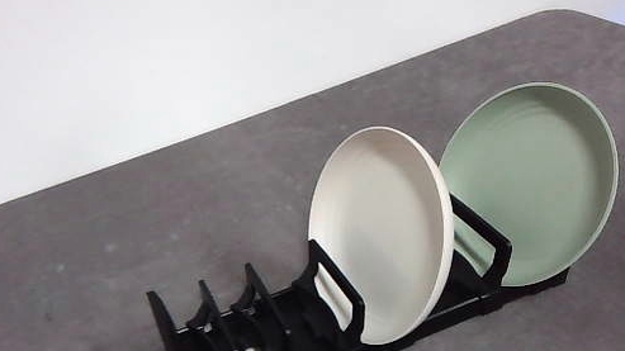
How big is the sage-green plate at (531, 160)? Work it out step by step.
Physical size ≈ 18.1 cm
Edges: (494, 96), (583, 252)
Size in the image = √((583 - 494)² + (252 - 96)²) = 180 px
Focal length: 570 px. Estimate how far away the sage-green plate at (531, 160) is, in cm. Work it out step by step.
Distance = focal length · physical size / size in the image = 570 · 18.1 / 180 = 57.3 cm
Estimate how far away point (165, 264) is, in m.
0.691
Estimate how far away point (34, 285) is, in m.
0.689
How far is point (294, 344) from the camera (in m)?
0.555
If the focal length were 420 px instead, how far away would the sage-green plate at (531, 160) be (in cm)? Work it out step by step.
Distance = focal length · physical size / size in the image = 420 · 18.1 / 180 = 42.2 cm
